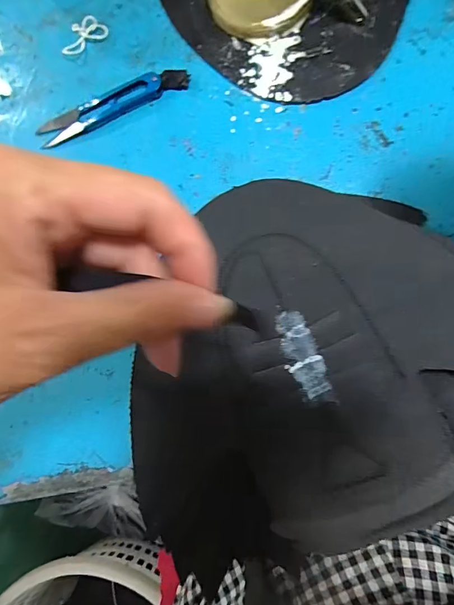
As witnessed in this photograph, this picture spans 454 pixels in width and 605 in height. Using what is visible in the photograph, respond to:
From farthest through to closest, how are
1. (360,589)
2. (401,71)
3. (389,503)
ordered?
(401,71)
(360,589)
(389,503)

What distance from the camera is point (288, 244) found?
0.205m

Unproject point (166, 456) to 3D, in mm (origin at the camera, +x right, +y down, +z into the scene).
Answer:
(-30, 77, 187)

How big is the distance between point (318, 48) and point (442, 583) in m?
0.374

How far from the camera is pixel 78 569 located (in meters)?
0.790

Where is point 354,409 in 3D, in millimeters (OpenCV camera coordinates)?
(61, 52, 180)

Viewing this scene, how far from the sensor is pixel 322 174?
10.82 inches

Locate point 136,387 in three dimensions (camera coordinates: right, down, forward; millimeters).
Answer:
(-47, 44, 194)

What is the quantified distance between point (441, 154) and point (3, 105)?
34.4cm

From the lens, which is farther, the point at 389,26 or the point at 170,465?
the point at 389,26

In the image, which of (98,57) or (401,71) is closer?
(401,71)

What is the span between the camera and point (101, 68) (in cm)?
30.4

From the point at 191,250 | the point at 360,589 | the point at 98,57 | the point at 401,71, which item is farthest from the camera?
the point at 98,57

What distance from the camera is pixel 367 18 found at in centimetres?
28.0

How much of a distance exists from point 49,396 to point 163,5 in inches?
12.62

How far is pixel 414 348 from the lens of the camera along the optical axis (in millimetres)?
178

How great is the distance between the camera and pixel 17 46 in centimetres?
31.5

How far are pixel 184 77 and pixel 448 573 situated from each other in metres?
0.385

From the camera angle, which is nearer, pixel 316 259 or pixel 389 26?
pixel 316 259

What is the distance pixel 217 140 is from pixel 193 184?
0.128 ft

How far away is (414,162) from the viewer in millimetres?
269

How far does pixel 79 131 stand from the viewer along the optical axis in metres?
0.298

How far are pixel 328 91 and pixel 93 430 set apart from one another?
0.991 feet
